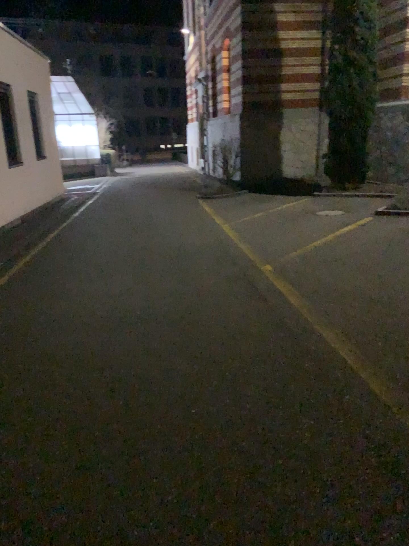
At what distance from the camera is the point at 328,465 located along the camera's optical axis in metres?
2.11

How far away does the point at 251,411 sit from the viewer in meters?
2.56

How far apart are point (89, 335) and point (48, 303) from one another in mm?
1010

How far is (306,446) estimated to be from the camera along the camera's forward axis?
7.38ft

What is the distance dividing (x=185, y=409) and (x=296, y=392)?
2.20ft

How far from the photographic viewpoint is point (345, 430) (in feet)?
7.66

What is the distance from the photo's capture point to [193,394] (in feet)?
9.12

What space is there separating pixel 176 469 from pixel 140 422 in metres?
0.45

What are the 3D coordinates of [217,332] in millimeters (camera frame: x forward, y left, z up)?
(3617, -110, -526)

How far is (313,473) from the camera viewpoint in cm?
207

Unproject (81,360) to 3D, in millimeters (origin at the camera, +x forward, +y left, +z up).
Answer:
(3295, 895, -681)

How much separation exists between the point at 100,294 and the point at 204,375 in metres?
2.03

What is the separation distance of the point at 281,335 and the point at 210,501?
5.63ft

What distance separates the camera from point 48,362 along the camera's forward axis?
328 centimetres

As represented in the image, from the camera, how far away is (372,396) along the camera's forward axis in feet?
8.41

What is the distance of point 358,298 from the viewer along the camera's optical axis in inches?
161

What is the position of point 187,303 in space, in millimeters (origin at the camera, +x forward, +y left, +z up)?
(4293, 153, -340)
